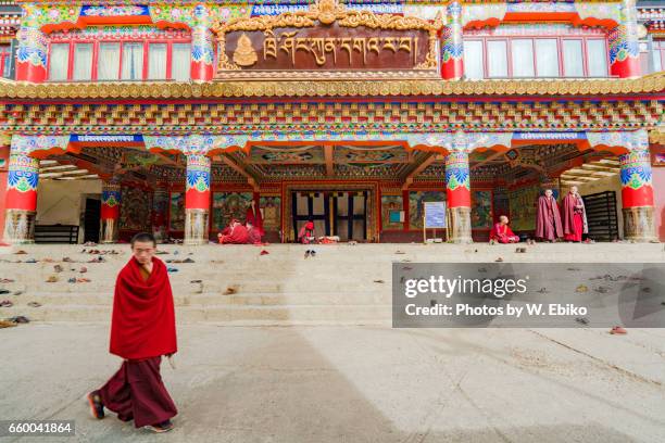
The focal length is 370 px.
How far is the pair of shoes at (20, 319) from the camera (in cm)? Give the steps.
Edge pixels: (7, 319), (30, 319)
True span ≈ 29.4 cm
Apparent span = 30 − 7 = 23 px
Depth = focal length × true span ÷ apparent span = 370 × 29.4 ÷ 23 = 473.0 cm
